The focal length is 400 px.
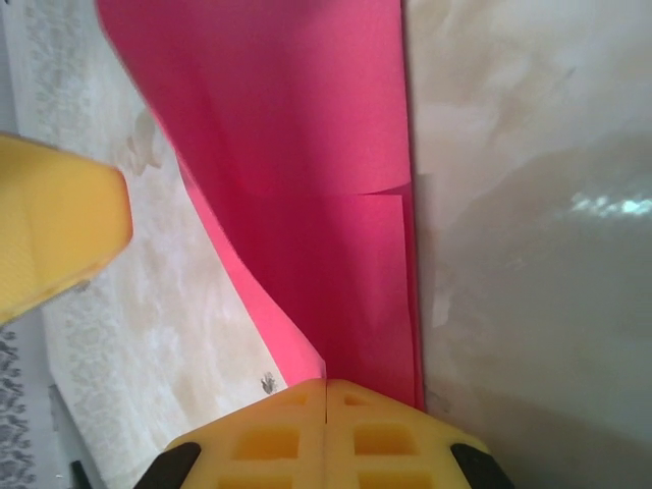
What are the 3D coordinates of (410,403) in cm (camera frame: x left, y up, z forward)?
(-1.7, -3.1, 8.0)

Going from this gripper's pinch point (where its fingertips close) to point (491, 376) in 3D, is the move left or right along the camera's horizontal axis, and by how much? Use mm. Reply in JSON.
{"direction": "right", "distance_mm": 27}

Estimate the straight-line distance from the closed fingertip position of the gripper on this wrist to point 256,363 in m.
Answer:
0.040

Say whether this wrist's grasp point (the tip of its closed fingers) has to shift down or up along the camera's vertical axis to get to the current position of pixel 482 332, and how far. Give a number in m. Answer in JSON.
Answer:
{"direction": "up", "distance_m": 0.021}

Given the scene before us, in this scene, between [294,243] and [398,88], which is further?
[294,243]

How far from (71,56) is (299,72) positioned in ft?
0.840

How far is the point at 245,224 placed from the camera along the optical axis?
0.383ft

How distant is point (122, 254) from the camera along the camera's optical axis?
0.743ft

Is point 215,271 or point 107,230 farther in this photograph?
point 215,271

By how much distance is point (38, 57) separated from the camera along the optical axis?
0.356 metres

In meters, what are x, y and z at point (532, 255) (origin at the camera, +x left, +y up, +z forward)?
(-0.031, -0.001, 0.060)

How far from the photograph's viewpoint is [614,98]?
0.051 metres

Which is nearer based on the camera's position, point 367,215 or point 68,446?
point 367,215

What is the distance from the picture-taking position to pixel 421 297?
0.250 ft

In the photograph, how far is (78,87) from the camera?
0.257m

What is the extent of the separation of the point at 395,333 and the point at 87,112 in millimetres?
256

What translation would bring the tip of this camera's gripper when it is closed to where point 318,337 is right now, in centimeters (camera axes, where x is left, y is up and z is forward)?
(0.3, 1.3, 0.5)

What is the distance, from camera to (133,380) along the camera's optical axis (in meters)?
0.239

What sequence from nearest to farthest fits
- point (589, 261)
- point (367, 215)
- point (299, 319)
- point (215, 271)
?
point (589, 261)
point (367, 215)
point (299, 319)
point (215, 271)

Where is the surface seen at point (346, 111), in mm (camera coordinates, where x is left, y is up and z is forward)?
(-4, 28, 82)

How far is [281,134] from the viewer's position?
0.319 feet

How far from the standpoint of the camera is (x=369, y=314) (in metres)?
0.086

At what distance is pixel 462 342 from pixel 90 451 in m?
0.460

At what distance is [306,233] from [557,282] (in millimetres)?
56

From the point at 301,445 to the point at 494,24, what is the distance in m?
0.072

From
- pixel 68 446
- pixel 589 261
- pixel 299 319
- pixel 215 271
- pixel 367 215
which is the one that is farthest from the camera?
pixel 68 446

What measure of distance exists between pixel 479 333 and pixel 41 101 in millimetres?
451
